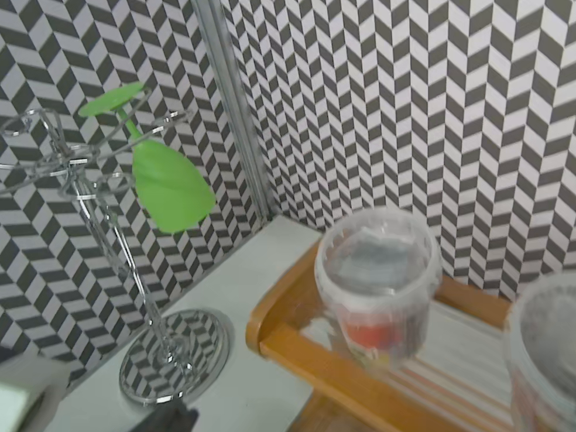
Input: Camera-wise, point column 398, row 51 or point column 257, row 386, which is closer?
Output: point column 398, row 51
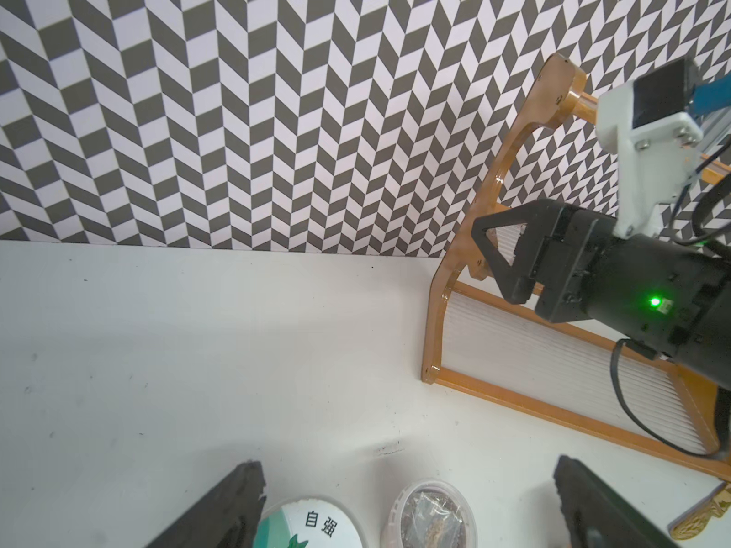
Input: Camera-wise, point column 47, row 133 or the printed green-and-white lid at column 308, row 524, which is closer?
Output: the printed green-and-white lid at column 308, row 524
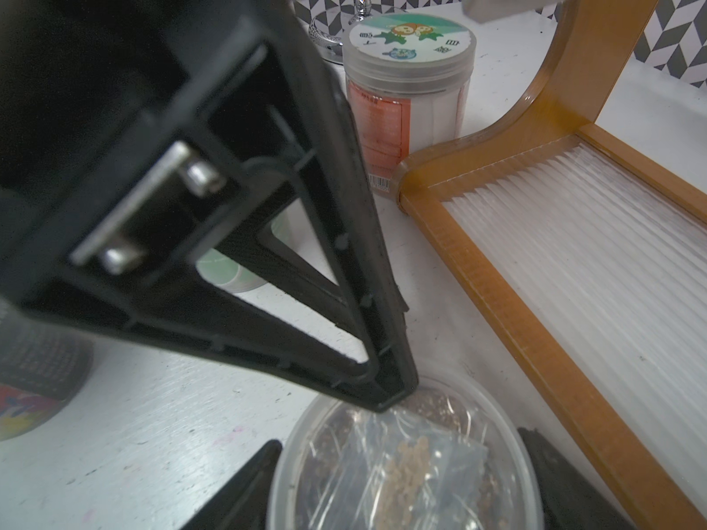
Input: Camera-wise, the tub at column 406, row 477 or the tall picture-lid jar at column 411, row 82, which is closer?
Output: the tub
